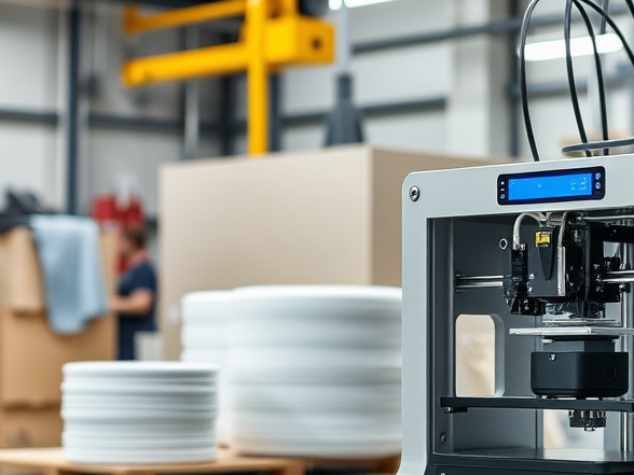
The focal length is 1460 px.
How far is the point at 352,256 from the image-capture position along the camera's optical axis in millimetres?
5037

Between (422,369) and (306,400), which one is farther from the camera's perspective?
(306,400)

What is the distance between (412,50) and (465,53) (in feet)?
2.86

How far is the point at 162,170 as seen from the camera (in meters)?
6.06

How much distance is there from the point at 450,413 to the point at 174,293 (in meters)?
4.33

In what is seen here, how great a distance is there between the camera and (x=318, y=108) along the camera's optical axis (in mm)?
14459

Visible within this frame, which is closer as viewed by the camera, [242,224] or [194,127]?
[242,224]

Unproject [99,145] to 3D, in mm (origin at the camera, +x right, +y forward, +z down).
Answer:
(-2128, 14564, -898)

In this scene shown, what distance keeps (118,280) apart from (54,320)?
9.25ft

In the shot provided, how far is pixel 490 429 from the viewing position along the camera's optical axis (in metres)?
1.85

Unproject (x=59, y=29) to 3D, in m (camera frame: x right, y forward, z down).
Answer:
(-2.50, 14.53, -2.03)

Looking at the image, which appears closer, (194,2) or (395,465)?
(395,465)

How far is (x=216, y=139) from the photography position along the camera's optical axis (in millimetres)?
15410

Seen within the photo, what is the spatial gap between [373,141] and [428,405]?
12.1 m

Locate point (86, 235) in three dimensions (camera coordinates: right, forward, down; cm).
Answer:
(-151, 973, -1)

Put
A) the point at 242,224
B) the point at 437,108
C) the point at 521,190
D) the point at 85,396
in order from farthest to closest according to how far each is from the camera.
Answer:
the point at 437,108
the point at 242,224
the point at 85,396
the point at 521,190

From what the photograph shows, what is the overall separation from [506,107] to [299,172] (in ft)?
24.4

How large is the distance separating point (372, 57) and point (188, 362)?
9529 millimetres

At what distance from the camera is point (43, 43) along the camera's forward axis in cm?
1440

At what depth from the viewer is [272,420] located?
13.2 ft

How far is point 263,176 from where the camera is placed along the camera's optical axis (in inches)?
214

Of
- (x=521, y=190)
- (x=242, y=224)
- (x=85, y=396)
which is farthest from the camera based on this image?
(x=242, y=224)

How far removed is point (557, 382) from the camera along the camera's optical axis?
163cm
